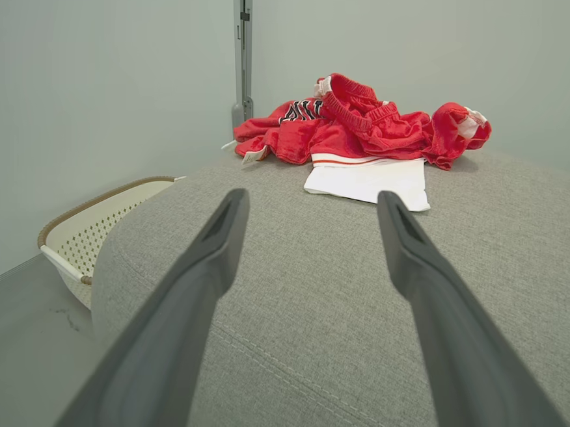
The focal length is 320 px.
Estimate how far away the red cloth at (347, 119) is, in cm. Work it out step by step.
Actual span ≈ 29.8 cm
Edge pixels: (267, 117), (489, 125)
Span in pixels = √((489 − 267)² + (125 − 117)²) = 222 px
Depth = focal length × actual span ÷ span in pixels = 320 × 29.8 ÷ 222 = 43.0 cm
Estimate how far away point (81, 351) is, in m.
0.522
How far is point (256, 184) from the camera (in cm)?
36.8
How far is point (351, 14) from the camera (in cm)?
81.6
